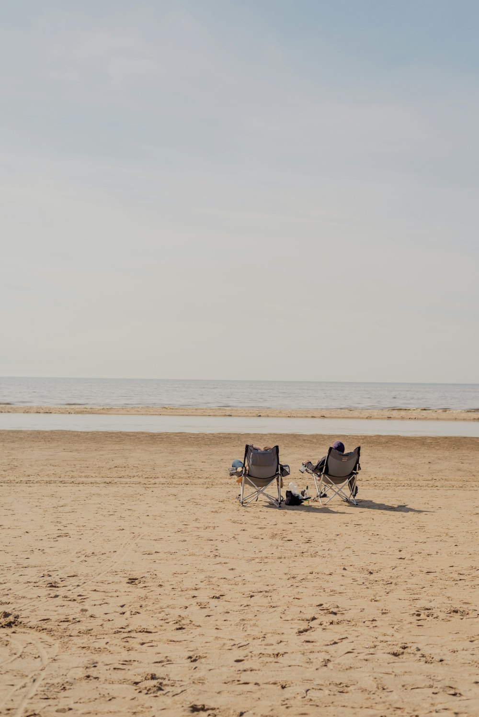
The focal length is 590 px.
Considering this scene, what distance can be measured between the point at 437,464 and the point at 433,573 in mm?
9373

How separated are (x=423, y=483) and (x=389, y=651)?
820 cm

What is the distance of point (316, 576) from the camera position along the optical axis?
562 cm

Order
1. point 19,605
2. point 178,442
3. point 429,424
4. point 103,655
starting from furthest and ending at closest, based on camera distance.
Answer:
point 429,424 > point 178,442 > point 19,605 > point 103,655

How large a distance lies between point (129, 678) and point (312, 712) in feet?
3.68

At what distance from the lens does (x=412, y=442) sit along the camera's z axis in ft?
63.1

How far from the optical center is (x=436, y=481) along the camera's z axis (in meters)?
12.0

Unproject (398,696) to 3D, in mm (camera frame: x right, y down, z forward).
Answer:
(909, 1929, 3350)

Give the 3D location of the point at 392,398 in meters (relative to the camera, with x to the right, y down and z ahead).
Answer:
(16.47, 4.30, 63.12)

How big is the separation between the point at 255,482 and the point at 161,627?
17.7 ft

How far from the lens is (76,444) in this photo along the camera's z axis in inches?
664

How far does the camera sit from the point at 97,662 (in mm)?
3770

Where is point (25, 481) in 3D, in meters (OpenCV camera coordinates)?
(-3.97, 2.29, 10.88)

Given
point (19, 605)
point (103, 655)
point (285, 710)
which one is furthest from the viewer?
point (19, 605)

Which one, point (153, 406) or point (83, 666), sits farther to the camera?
point (153, 406)

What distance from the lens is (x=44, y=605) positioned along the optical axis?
475cm

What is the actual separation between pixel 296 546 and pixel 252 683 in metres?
3.35

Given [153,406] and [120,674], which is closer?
[120,674]

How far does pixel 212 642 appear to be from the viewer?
13.4ft

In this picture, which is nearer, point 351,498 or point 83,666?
point 83,666

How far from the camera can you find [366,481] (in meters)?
11.9

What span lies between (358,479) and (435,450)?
6.03m

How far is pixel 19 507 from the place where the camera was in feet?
28.1
